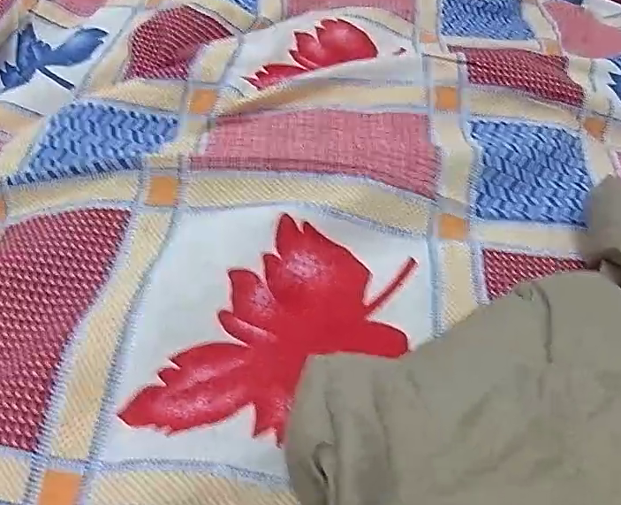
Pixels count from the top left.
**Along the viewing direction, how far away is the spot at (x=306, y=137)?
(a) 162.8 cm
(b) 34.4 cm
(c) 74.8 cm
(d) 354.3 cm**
(b)

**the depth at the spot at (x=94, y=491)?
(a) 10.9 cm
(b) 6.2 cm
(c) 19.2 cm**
(c)

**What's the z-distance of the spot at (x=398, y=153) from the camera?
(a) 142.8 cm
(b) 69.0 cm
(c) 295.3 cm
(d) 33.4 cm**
(d)

